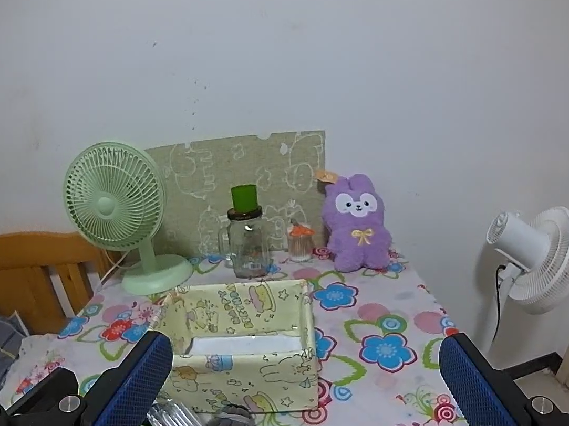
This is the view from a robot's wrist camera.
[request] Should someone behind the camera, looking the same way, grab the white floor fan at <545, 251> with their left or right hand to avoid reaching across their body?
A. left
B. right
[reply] B. right
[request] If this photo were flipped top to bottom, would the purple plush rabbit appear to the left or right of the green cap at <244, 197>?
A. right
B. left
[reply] A. right
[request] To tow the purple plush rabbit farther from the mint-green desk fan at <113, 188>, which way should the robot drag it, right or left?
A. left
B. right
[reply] B. right
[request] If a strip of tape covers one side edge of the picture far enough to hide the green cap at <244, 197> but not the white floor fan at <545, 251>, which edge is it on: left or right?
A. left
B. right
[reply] A. left
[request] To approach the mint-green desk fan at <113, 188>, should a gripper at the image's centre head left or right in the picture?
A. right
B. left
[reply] B. left
